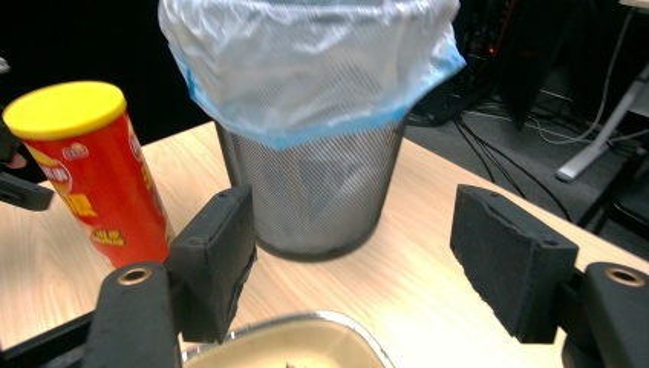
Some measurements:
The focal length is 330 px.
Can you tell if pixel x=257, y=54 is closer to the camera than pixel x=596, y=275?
No
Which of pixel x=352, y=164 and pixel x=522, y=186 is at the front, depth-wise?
Pixel x=352, y=164
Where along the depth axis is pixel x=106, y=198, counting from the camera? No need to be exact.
25 cm
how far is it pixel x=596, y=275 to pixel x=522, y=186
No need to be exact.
170 cm
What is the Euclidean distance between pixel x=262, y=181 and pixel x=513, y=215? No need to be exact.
26 cm
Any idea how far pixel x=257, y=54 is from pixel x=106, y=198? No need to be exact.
16 cm
